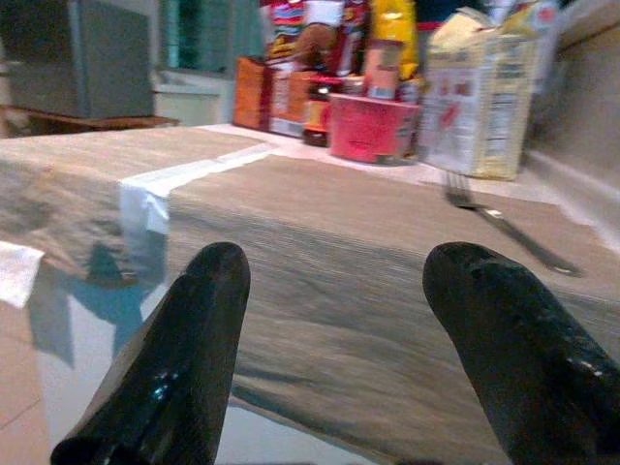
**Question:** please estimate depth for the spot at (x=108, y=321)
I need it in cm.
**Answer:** ~37.6 centimetres

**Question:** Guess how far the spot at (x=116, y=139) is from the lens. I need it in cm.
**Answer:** ~43.1 centimetres

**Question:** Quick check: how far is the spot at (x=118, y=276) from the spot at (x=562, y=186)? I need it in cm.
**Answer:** ~49.4 centimetres

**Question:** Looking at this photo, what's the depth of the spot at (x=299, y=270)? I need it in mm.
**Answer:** ~267 millimetres

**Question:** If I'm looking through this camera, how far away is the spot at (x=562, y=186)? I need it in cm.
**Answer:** ~46.4 centimetres

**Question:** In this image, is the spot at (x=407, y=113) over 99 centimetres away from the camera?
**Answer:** no

